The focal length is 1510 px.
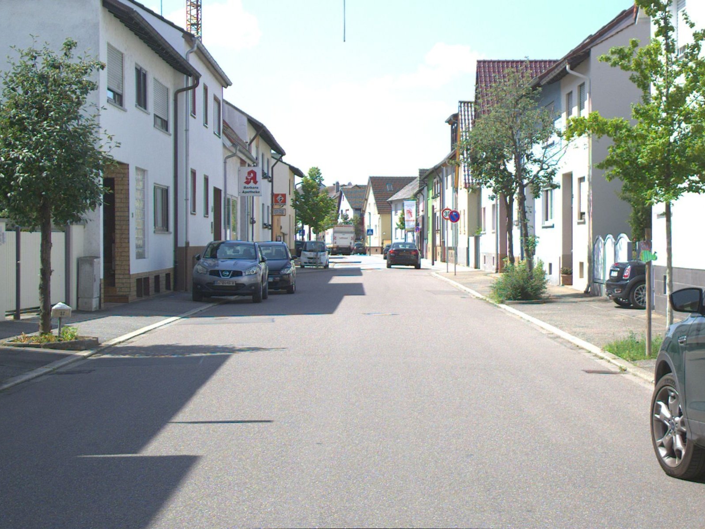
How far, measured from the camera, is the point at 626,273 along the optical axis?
33756 mm

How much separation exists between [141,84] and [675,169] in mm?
18506

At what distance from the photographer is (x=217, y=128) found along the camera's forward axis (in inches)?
1971

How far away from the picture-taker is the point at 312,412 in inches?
531

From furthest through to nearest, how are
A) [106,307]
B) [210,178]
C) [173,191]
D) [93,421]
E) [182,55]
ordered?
[210,178] → [173,191] → [182,55] → [106,307] → [93,421]

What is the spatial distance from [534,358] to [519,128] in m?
17.8

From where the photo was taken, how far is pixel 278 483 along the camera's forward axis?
956 cm

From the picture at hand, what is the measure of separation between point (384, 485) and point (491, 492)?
0.68 meters

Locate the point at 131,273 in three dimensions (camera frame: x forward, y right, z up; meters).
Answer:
(36.19, -5.29, -0.22)

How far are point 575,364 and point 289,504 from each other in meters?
11.3

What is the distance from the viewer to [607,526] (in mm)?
8222

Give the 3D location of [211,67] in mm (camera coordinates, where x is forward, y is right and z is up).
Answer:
(47564, -4451, 6162)

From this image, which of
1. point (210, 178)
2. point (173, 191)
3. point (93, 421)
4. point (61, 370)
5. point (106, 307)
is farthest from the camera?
point (210, 178)

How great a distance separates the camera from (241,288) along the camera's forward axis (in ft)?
126

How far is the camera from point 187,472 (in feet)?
32.8

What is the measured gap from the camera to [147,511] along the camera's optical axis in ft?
27.9

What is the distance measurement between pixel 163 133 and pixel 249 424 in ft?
89.2

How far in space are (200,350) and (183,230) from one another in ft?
71.3

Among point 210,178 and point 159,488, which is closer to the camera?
point 159,488

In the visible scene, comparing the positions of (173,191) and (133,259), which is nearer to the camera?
(133,259)

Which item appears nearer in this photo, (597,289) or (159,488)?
(159,488)

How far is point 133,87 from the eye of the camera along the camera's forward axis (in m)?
35.1

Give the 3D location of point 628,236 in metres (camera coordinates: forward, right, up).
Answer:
(41.73, 7.65, 0.77)
